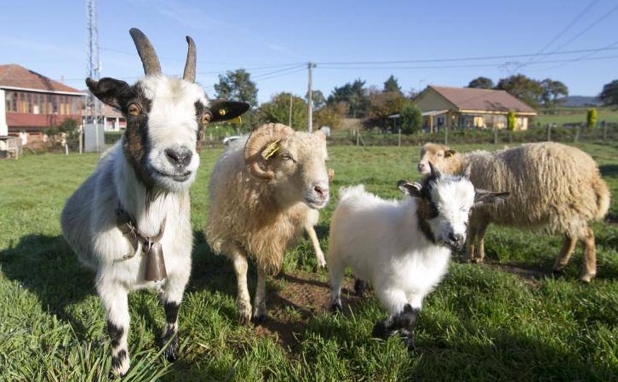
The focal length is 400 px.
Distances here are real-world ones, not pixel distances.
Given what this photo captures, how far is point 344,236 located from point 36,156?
96.3ft

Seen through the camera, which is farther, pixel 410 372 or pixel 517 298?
pixel 517 298

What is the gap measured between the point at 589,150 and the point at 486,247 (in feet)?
67.3

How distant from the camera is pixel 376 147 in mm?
28266

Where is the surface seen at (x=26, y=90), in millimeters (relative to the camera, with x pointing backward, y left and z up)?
(-38375, 26946, 9621)

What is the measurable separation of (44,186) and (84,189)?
10.3 meters

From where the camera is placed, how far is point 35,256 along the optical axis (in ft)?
17.9

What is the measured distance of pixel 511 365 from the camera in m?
2.96

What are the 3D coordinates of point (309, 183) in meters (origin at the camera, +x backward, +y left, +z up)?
(-3.70, -0.01, 0.07)

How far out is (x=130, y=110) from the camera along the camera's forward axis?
258cm

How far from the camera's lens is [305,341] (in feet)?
10.9

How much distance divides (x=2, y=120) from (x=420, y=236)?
42390 mm

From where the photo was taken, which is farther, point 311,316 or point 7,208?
point 7,208

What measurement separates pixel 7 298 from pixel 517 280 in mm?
5162

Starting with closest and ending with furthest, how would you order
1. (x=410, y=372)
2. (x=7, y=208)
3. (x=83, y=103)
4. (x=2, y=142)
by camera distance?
1. (x=410, y=372)
2. (x=7, y=208)
3. (x=2, y=142)
4. (x=83, y=103)

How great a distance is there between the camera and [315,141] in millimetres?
4066

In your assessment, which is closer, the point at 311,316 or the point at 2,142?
the point at 311,316

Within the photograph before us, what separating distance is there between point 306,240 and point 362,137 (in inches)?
1046

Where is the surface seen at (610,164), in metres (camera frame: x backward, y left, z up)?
(-15.29, -11.48, 1.02)

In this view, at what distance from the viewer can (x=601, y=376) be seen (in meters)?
2.63

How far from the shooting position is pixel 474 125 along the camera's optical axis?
53.0 metres

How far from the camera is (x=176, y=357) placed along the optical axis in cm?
327

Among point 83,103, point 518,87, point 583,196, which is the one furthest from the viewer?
point 518,87
